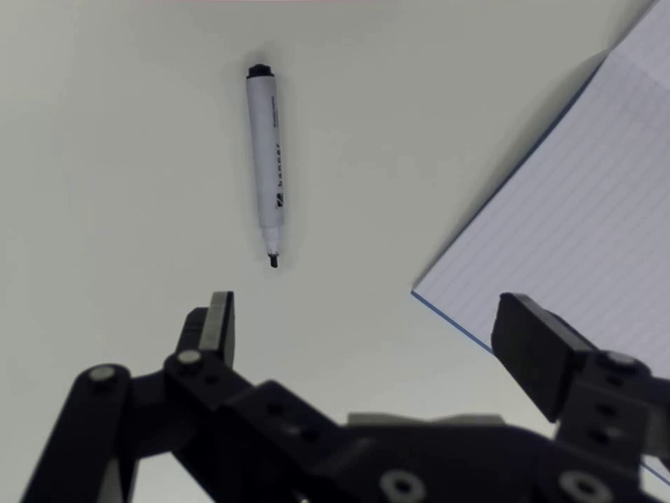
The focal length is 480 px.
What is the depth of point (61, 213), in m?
0.323
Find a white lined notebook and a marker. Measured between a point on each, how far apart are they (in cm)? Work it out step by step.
White lined notebook: pixel (593, 236), depth: about 28.2 cm
Marker: pixel (261, 78), depth: about 27.6 cm
Difference in the image plane: about 21.5 cm
Depth difference = 28.2 - 27.6 = 0.6 cm
Total distance = sqrt(difference in the image plane^2 + depth difference^2) = sqrt(21.5^2 + 0.6^2) = 21.5 cm
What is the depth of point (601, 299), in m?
0.287
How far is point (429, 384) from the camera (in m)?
0.311
